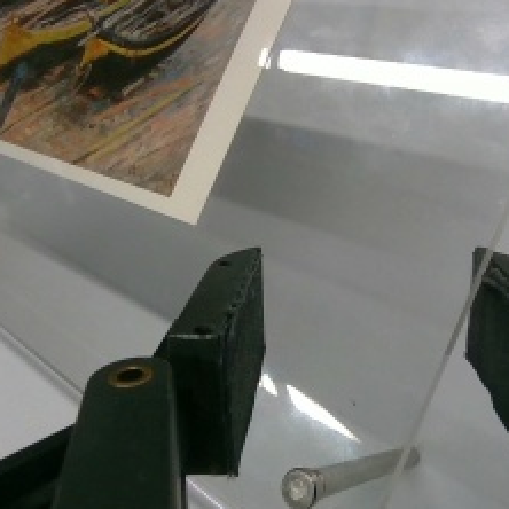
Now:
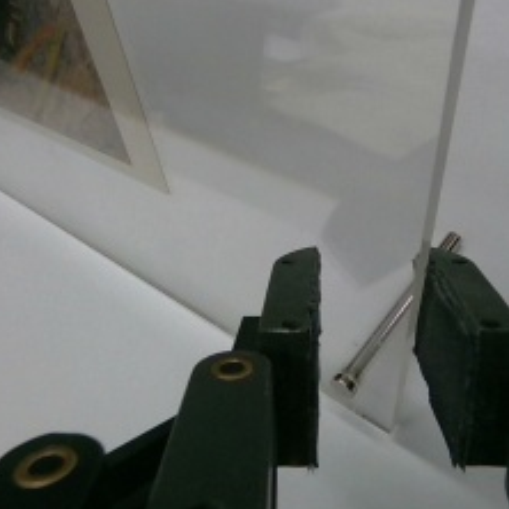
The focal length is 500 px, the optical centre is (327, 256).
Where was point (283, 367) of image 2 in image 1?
on the gripper
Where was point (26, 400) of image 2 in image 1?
out of view
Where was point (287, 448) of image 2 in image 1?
on the gripper
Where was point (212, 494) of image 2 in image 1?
on the gripper
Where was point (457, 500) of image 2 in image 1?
out of view
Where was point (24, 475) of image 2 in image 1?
on the gripper
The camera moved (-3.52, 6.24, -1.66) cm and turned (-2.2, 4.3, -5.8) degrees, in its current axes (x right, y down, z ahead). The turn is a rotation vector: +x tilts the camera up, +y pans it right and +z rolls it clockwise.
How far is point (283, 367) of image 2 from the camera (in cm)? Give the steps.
In image 1: it moves with the camera, so can't triangulate
Estimated depth ~ 7.7 cm
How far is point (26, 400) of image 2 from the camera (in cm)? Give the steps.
In image 1: out of view, so can't triangulate
Estimated depth ~ 16.2 cm
